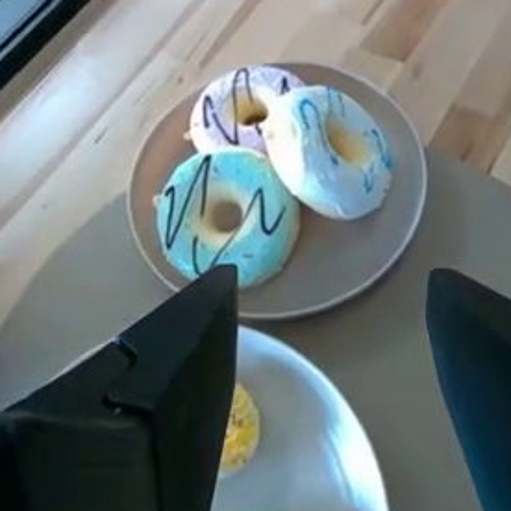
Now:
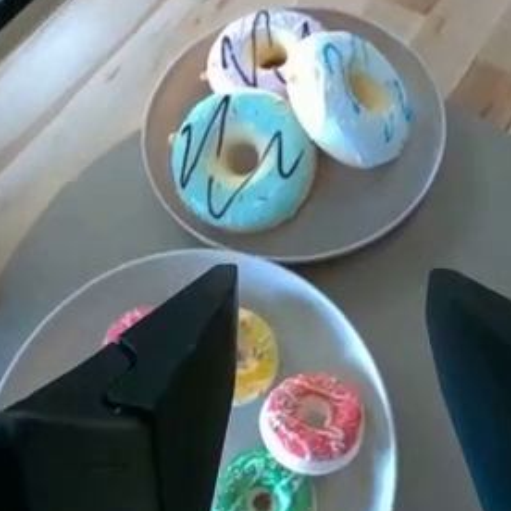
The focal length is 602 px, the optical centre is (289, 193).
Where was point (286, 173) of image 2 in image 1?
[269, 229]
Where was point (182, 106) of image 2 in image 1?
[165, 167]
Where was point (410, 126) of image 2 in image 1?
[390, 175]
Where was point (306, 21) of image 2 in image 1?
[284, 76]
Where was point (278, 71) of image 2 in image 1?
[259, 127]
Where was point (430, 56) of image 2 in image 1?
[408, 103]
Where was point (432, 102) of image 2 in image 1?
[412, 149]
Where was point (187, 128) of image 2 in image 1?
[171, 190]
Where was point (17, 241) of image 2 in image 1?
[8, 309]
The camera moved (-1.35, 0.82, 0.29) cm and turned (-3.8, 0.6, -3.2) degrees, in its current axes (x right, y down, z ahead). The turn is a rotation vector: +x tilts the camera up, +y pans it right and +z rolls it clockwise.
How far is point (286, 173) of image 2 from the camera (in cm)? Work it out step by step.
In image 1: (269, 229)
Lens distortion: small
Corrected for the turn = (269, 229) rotated by (3.8, -0.6, 3.2) degrees = (262, 188)
Parallax in x = 262 - 286 = -24 px
Pixels from centre = 262 - 289 = -27 px
Depth = (focal length * move right - pixels from centre * move ahead) / parallax = (602 * (-1.35) - (-27) * 0.29) / (-24) = (-812.7 - (-7.83)) / (-24) = -804.87 / (-24) = 33.5 cm
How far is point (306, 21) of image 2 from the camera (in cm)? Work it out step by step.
In image 1: (284, 76)
Lens distortion: small
Corrected for the turn = (284, 76) rotated by (3.8, -0.6, 3.2) degrees = (285, 34)
Parallax in x = 285 - 306 = -21 px
Pixels from centre = 285 - 289 = -4 px
Depth = (focal length * move right - pixels from centre * move ahead) / parallax = (602 * (-1.35) - (-4) * 0.29) / (-21) = (-812.7 - (-1.16)) / (-21) = -811.54 / (-21) = 38.6 cm
